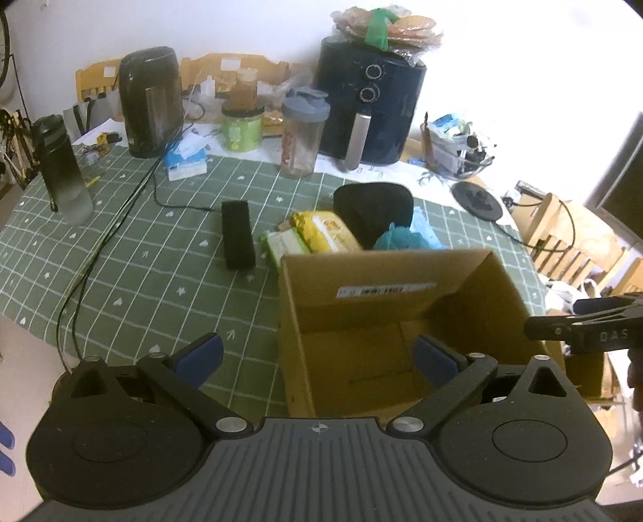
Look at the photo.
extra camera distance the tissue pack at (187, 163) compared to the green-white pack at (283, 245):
10.9 cm
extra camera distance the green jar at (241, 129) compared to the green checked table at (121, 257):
16.5 cm
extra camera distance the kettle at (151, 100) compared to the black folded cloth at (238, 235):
7.5 cm
